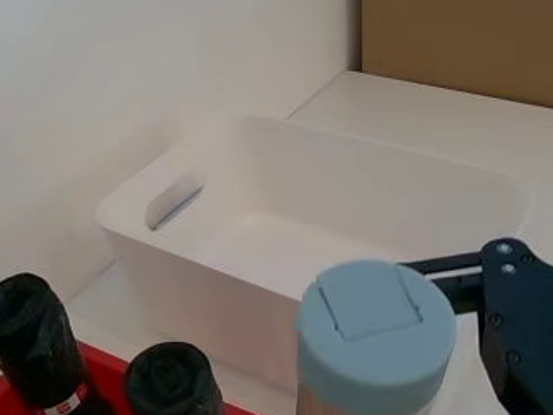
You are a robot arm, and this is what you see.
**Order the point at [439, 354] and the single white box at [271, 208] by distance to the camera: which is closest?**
The point at [439, 354].

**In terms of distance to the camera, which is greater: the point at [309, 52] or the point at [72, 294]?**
The point at [309, 52].

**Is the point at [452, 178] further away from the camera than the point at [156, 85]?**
No.

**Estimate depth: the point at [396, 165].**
55.4 cm.

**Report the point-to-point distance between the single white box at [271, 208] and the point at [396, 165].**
15.2 cm.

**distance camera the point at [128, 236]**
48.1 cm.

